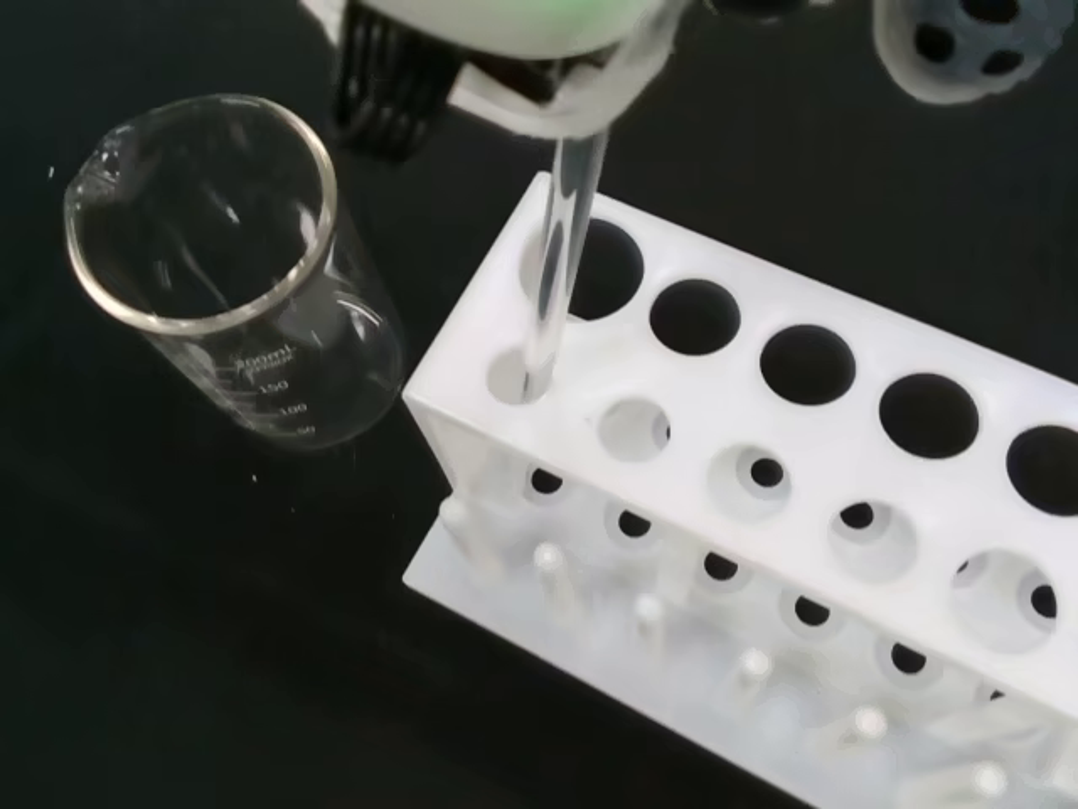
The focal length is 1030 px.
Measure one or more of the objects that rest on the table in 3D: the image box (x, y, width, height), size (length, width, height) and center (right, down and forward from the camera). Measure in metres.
1. glass beaker: [64, 94, 340, 356]; [0.067, 0.065, 0.097]; [-0.079, -0.031, 0.301] m

